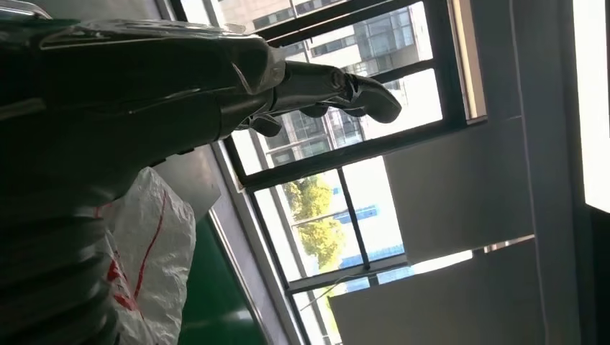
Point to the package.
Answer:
[148,251]

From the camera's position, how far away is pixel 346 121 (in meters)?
2.173
